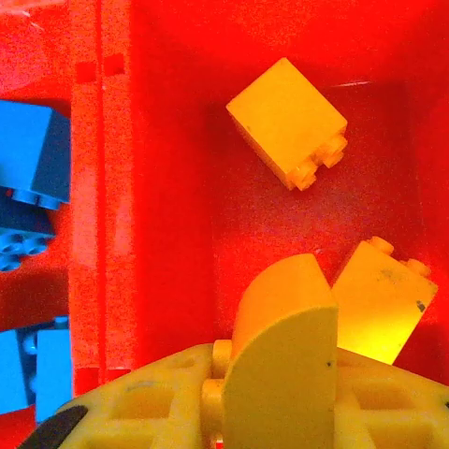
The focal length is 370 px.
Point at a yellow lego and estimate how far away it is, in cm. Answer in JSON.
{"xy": [283, 117], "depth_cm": 14.4}
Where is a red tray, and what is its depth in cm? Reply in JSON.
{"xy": [178, 215], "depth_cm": 13.1}
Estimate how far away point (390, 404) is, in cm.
7.2
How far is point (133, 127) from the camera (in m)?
0.10
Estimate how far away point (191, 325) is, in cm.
13.4
